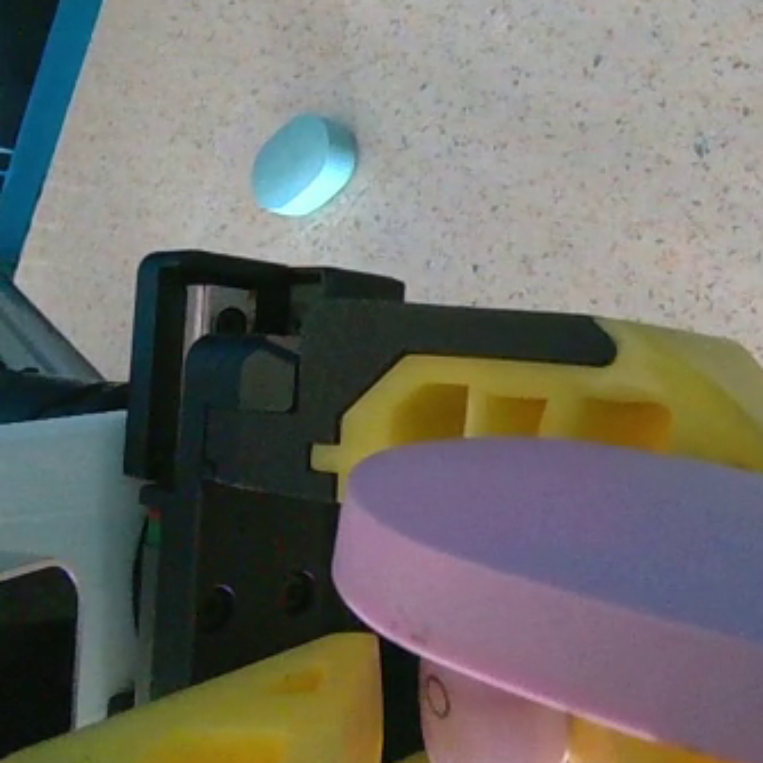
[request] Putting the pale purple earbud seen at (503, 748) and the lid seen at (729, 613) in a lunchbox without changing their sideways order in the image, on which side does the lid seen at (729, 613) end up: left or right?
[reply] Right
[request] If you number the objects in this photo along a horizontal line so that the pale purple earbud seen at (503, 748) gets a larger number than the lid seen at (729, 613), do you start counting from the left or right?
[reply] Right
